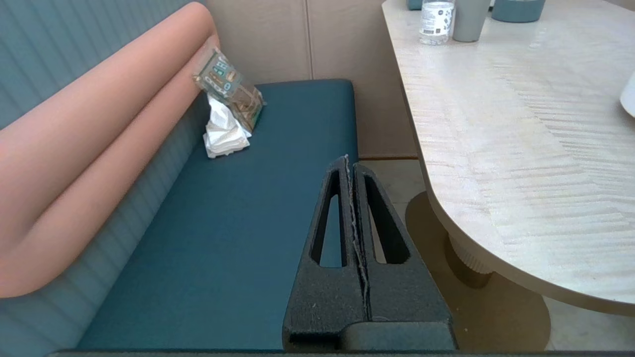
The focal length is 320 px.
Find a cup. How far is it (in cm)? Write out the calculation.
Position in the image: (464, 30)
Edge pixels: (454, 19), (484, 21)
Size in pixels = sqrt((484 - 454)**2 + (21 - 19)**2) = 30 px
Physical size ~ 6.6 cm
Depth = focal length * physical size / size in pixels = 320 * 6.6 / 30 = 70.4 cm
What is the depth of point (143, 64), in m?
0.710
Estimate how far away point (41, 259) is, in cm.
47.1
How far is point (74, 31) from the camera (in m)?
0.579
